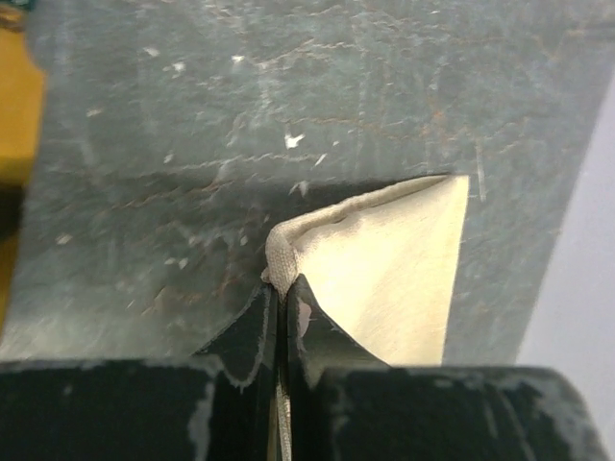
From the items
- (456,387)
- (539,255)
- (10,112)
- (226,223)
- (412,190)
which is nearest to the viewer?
(456,387)

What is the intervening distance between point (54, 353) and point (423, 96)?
0.242m

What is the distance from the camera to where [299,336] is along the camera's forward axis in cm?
8.9

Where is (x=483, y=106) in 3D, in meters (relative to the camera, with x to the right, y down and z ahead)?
(0.140, -0.099, 0.336)

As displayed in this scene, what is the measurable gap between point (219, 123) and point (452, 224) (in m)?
0.207

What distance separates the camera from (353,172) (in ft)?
0.769

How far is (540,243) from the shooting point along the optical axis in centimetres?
57.9

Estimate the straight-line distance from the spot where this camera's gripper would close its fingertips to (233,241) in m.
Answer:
0.045

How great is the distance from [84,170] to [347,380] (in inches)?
5.03

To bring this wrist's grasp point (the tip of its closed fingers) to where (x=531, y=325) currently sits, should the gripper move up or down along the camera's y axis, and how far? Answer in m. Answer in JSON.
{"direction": "down", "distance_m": 0.134}

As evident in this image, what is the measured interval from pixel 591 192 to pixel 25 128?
0.749 m

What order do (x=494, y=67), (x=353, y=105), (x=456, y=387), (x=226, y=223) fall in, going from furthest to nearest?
(x=494, y=67) → (x=353, y=105) → (x=226, y=223) → (x=456, y=387)

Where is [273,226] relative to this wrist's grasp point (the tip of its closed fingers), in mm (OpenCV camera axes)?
(-8, -21, 51)

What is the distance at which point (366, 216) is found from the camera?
0.731 ft

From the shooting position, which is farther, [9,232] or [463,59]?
[463,59]

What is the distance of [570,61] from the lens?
467 mm

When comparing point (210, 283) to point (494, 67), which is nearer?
point (210, 283)

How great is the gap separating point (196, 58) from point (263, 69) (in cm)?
3.2

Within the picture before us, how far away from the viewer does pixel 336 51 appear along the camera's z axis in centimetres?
20.0

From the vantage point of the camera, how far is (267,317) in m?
0.101

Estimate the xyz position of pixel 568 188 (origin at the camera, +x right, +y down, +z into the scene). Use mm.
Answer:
(376, -60, 613)

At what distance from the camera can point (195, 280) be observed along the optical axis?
0.175 meters

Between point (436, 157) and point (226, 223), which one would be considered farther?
point (436, 157)

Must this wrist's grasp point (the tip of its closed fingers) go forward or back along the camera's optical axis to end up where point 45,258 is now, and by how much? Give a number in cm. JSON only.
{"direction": "back", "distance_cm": 2.0}

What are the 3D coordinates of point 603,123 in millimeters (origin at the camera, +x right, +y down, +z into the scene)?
(458, -166, 658)

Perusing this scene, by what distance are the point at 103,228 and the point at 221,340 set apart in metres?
0.079

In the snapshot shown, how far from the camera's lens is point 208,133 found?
0.529 ft
